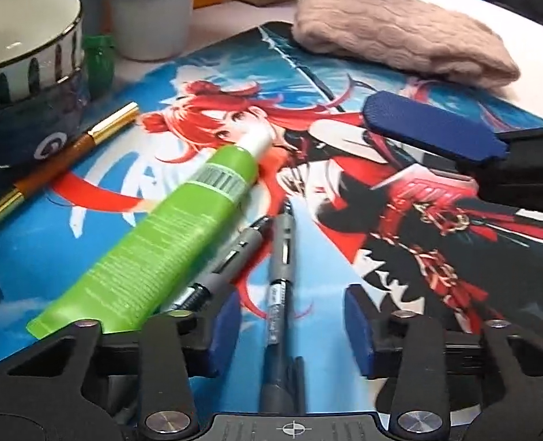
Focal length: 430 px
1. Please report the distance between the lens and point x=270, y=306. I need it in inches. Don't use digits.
Seven inches
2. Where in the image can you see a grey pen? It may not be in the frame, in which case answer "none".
x=281, y=290
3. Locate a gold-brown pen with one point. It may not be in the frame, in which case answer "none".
x=59, y=169
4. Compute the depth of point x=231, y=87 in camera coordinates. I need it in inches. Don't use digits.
Twelve inches
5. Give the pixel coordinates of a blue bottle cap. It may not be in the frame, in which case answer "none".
none
